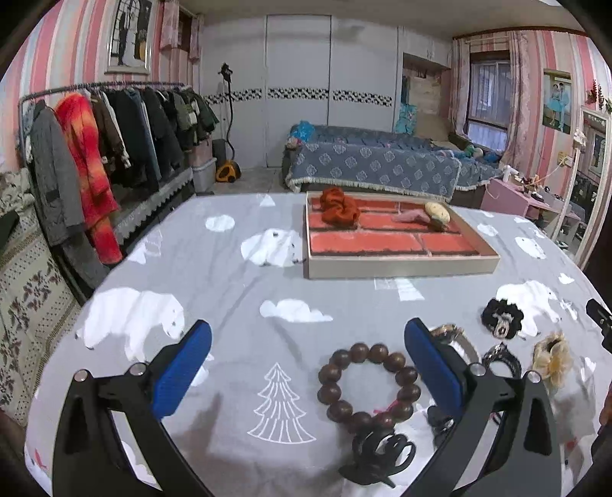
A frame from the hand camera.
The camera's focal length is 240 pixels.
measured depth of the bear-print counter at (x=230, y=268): 33 cm
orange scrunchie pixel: (x=339, y=209)
